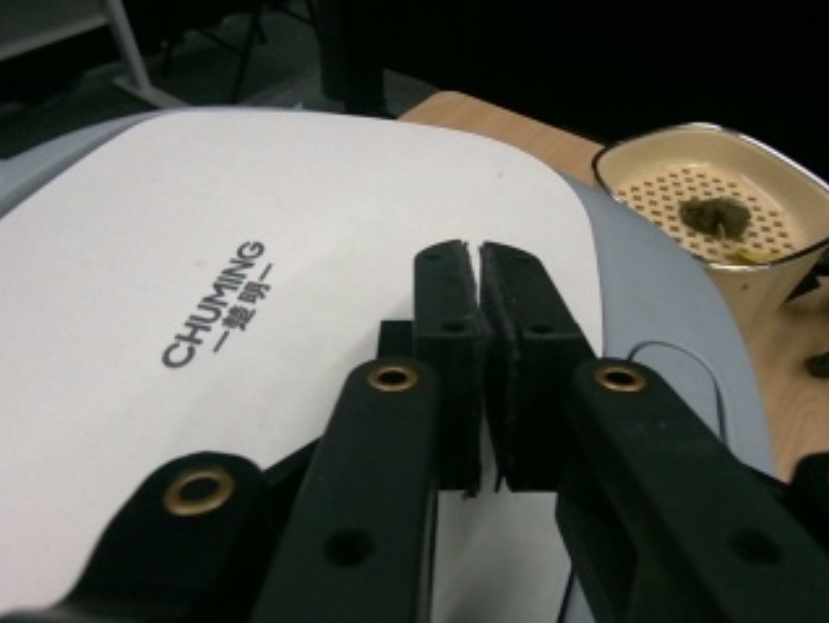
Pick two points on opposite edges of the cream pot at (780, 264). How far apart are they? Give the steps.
Actual size ≈ 14.4 cm
Edge pixels: (662, 130), (805, 276)
Apparent size = √((805 - 662)² + (276 - 130)²) = 204 px
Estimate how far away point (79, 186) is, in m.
0.147
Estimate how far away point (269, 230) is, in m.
0.137
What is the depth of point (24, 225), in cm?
13.7
